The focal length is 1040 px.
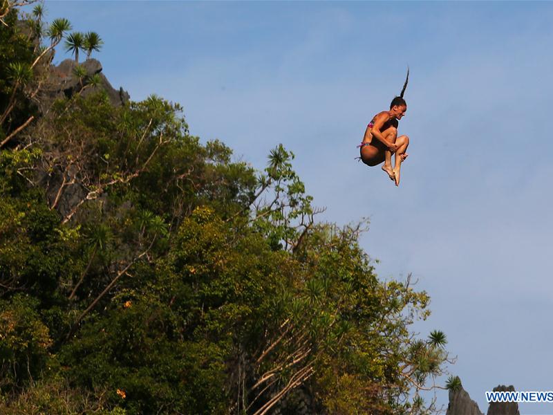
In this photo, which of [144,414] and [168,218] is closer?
[144,414]

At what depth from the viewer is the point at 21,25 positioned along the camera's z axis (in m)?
43.8

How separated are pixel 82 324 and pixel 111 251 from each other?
8.20ft

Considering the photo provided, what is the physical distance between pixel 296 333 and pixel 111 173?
28.5ft

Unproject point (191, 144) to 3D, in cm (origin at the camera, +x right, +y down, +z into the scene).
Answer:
(-316, -232, 3840)

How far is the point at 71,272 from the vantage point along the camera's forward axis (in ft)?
103

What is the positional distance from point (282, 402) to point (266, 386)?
420cm

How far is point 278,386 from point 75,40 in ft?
68.2

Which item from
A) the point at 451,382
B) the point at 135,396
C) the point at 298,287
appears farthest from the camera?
the point at 451,382

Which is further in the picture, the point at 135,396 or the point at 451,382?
the point at 451,382

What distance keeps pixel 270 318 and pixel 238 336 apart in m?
1.20

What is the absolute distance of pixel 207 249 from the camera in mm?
31483

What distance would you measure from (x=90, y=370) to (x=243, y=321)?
5157 mm

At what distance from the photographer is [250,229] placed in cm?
3607

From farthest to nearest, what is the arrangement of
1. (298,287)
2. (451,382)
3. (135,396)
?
(451,382), (298,287), (135,396)

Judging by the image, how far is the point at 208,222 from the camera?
104ft

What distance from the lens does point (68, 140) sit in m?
35.5

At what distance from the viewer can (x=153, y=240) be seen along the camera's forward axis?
32.8 meters

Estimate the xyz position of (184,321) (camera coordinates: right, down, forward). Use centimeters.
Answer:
(-277, 347, 3138)

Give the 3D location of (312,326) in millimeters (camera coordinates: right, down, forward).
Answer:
(1162, 3819, 33149)

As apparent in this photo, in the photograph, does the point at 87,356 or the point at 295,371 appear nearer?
the point at 87,356

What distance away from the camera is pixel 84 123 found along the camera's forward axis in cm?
3630

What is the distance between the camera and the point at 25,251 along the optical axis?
29830 millimetres
